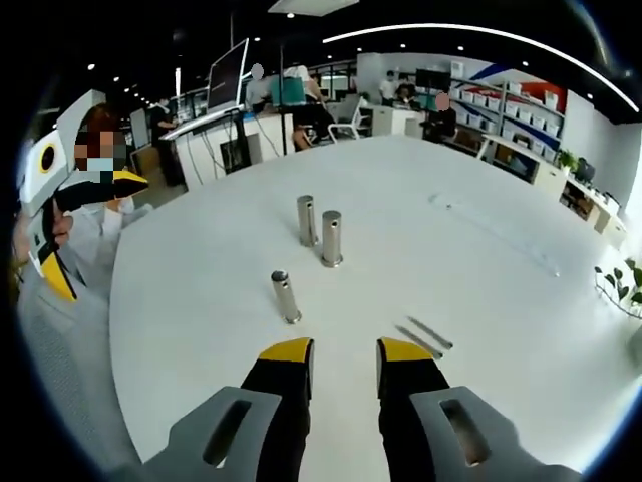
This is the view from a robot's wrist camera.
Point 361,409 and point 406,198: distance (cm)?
Approx. 35.2 cm.
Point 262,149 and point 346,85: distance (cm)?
Approx. 403.3 cm.
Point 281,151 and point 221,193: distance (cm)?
Approx. 178.3 cm.
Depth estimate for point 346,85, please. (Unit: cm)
Approx. 427.5 cm.
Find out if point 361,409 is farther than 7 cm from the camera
Yes.
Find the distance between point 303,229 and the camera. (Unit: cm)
Approx. 26.2 cm.
